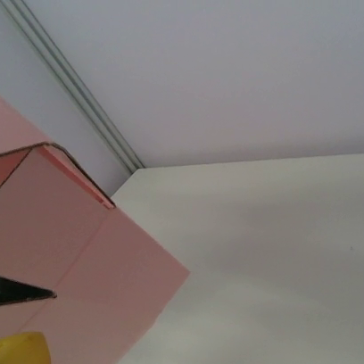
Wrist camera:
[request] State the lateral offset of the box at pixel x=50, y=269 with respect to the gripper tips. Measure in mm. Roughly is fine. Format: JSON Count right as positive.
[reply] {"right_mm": -83}
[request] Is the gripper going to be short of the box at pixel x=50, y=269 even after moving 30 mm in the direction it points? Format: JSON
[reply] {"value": true}
